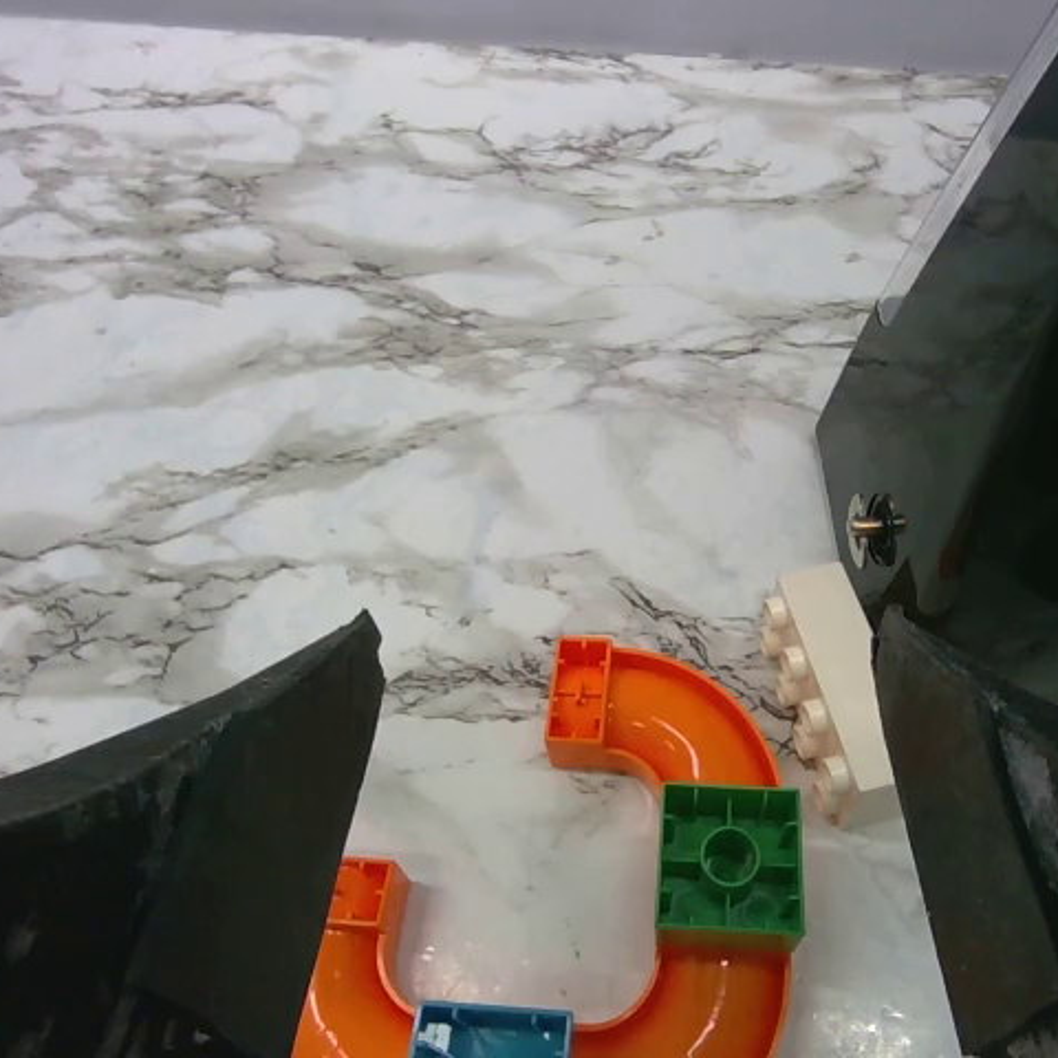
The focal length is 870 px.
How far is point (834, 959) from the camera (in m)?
0.212
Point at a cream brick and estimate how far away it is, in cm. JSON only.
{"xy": [832, 695], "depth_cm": 22.0}
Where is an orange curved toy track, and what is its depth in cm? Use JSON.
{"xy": [726, 1001], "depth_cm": 19.4}
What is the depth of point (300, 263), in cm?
37.1
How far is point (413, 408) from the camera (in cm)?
32.2
